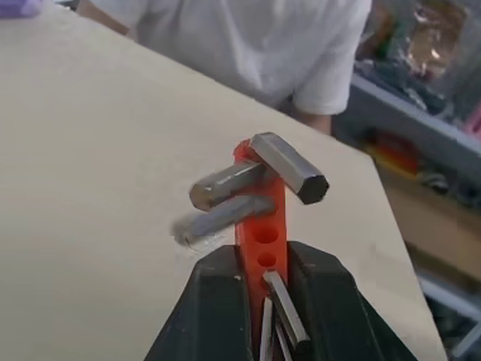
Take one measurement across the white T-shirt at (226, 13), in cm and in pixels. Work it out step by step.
Physical size ~ 42.3 cm
Opposite edges: (107, 13), (368, 13)
Size in the image = 368 - 107 = 261 px
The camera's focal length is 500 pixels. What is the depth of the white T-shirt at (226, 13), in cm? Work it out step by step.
Depth = focal length * physical size / size in the image = 500 * 42.3 / 261 = 81.0 cm
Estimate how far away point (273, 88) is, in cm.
85.6
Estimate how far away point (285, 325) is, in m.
0.075
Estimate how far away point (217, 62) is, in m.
0.830
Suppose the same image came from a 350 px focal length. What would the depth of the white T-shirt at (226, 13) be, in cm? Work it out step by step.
Depth = focal length * physical size / size in the image = 350 * 42.3 / 261 = 56.7 cm
